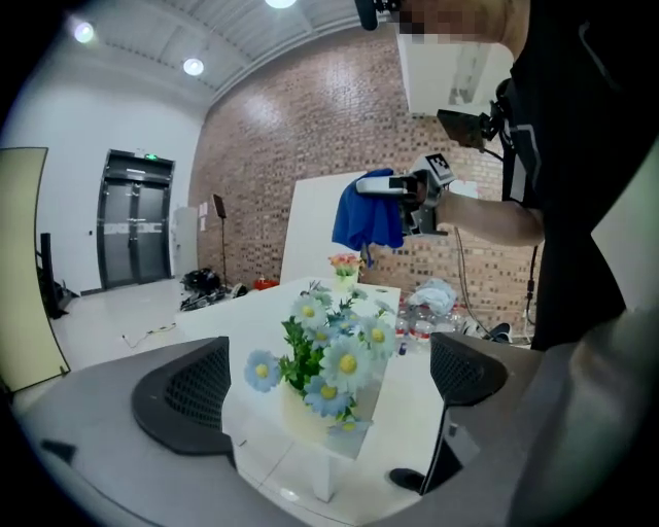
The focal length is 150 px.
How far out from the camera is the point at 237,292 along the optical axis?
1942 mm

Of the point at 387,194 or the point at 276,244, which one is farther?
the point at 276,244

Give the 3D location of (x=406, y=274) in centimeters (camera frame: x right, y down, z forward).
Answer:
(73.2, 12.8, 148.2)

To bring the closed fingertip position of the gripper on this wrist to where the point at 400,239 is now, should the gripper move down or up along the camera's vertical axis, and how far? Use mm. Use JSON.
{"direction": "up", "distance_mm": 94}

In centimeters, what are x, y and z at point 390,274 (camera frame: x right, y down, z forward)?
(58.8, 13.1, 154.1)

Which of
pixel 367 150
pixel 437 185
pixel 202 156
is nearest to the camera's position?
pixel 437 185

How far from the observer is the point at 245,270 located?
238.5 cm

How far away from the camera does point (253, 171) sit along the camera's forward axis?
7.031 ft

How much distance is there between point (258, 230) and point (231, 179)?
132.5cm

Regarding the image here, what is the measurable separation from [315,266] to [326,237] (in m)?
0.32

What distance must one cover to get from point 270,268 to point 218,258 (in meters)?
1.50

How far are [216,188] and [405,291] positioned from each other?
379.6cm

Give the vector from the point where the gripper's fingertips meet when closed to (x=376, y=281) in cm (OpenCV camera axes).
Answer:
(44.4, 15.7, 149.2)

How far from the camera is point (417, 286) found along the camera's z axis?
4.756ft

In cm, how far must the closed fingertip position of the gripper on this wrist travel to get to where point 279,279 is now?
214.4

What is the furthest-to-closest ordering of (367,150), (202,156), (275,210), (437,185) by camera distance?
(202,156) > (275,210) > (367,150) > (437,185)

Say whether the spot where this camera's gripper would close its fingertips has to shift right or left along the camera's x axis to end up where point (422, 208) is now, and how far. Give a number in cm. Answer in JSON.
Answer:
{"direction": "right", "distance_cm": 14.3}

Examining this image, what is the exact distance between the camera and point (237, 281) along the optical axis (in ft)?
8.25

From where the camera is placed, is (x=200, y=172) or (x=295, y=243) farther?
(x=200, y=172)

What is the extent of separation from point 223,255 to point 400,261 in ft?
8.65

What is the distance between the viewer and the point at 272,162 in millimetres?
1984

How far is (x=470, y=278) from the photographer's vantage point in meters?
1.24

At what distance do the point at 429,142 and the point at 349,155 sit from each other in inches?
34.84

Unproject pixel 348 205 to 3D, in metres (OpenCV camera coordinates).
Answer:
(0.027, -0.101, 0.268)

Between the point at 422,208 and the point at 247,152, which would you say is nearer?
the point at 422,208

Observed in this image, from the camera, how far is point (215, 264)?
278.0cm

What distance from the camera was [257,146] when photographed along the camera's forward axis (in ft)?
6.81
